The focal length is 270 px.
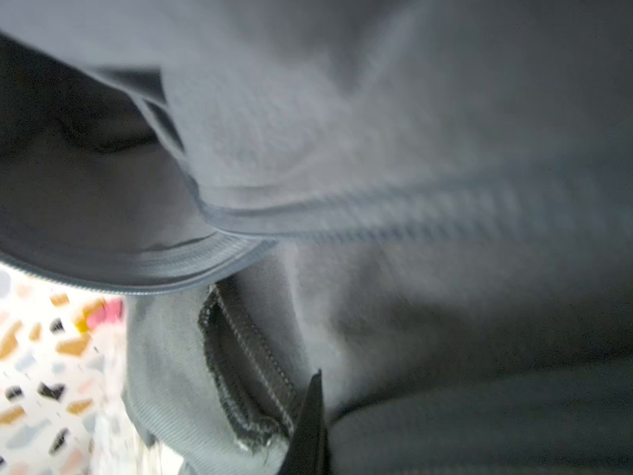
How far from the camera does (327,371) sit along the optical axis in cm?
8.9

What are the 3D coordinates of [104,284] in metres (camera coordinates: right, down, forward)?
(-0.111, 0.023, 0.149)

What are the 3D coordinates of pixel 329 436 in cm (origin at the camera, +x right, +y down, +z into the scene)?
(0.4, 4.8, 6.9)

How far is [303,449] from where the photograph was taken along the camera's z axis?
6.3 cm

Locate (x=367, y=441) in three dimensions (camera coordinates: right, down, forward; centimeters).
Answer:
(1.3, 4.6, 6.5)

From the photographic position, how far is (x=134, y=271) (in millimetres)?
147

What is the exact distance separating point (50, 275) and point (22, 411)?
684 millimetres

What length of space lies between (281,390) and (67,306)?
70.5cm

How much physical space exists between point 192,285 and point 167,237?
0.029 m

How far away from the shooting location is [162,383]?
17.0cm

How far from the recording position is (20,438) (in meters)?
0.564

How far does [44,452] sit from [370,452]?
2.784 feet

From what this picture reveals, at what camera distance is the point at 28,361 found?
568 mm

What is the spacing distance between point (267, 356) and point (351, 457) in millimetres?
74

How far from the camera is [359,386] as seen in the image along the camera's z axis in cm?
8.0

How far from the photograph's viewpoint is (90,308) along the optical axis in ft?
1.565

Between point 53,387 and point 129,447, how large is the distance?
369 millimetres

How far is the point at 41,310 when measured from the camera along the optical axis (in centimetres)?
57.8
